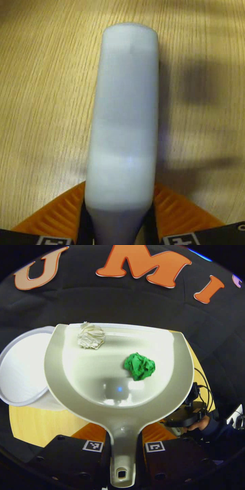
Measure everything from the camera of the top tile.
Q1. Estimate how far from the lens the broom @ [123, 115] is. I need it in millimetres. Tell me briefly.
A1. The estimated depth of the broom @ [123, 115] from the camera is 114 millimetres.

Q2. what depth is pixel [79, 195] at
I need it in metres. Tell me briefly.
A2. The distance from the camera to pixel [79, 195] is 0.124 metres.

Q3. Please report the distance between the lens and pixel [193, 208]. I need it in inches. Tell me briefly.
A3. Pixel [193, 208] sits 4.4 inches from the camera.

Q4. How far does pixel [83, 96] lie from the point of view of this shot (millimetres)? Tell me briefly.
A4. The camera is separated from pixel [83, 96] by 159 millimetres.

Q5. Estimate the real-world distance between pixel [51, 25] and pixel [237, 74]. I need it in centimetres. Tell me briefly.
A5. The segment joining pixel [51, 25] and pixel [237, 74] has a length of 16.5 centimetres.

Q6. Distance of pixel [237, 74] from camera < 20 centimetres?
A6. Yes

